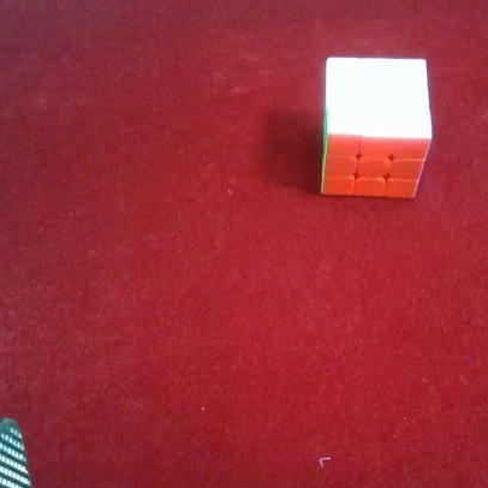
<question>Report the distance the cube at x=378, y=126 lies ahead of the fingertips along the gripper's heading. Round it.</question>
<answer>Roughly 0.29 m.</answer>
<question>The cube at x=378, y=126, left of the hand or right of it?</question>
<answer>Right.</answer>
